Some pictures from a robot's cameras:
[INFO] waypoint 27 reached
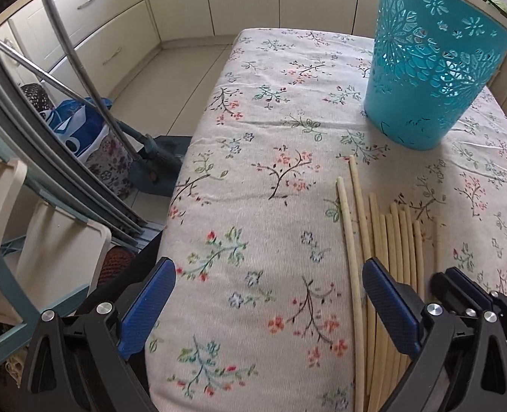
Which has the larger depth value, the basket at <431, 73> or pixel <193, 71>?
Pixel <193, 71>
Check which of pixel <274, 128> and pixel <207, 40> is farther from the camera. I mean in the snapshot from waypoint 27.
Pixel <207, 40>
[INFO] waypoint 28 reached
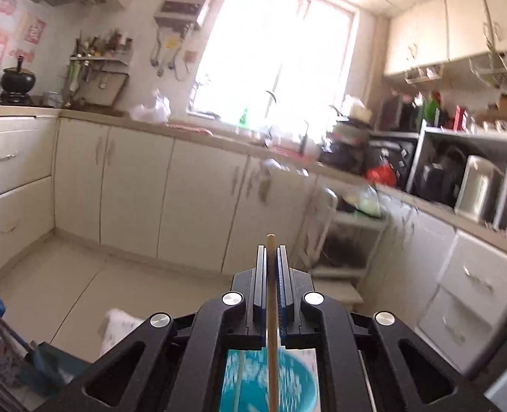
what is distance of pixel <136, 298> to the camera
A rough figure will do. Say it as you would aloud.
Ninety-six centimetres
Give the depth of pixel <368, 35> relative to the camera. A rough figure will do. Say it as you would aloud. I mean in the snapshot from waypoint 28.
One hundred forty-two centimetres
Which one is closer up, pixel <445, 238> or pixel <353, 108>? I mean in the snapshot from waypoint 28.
Pixel <445, 238>
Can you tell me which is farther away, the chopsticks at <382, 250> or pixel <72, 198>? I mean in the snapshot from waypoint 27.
Pixel <72, 198>
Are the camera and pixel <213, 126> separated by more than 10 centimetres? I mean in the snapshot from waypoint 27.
Yes
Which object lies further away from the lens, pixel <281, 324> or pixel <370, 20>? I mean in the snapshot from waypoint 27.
Pixel <370, 20>
